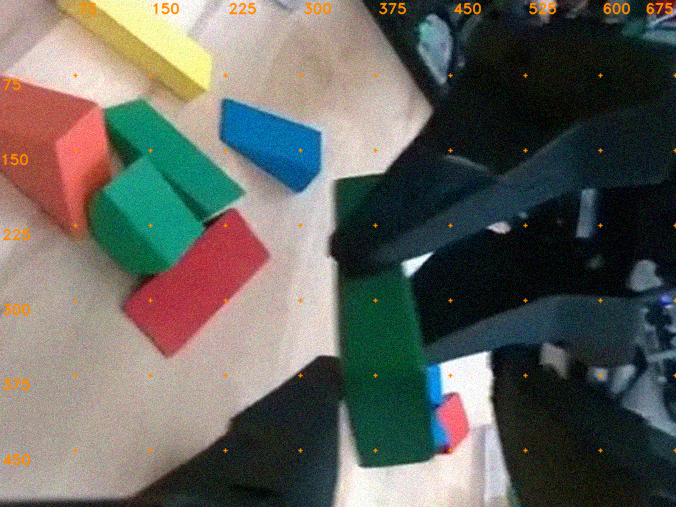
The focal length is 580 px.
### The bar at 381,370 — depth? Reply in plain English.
From where the picture was taken, the bar at 381,370 is about 10.2 cm away.

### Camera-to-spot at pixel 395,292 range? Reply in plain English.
The estimated depth of the spot at pixel 395,292 from the camera is 11.6 cm.

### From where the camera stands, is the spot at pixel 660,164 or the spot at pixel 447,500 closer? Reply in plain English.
Between the spot at pixel 660,164 and the spot at pixel 447,500, the one closer to the camera is the spot at pixel 660,164.

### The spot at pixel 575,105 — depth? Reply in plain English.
The spot at pixel 575,105 lies at roughly 13.3 cm from the camera.

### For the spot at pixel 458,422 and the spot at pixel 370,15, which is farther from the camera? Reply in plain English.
Between the spot at pixel 458,422 and the spot at pixel 370,15, the greater distance from the camera belongs to the spot at pixel 370,15.

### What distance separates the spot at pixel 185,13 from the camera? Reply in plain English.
The spot at pixel 185,13 has a depth from the camera of 32.1 cm.

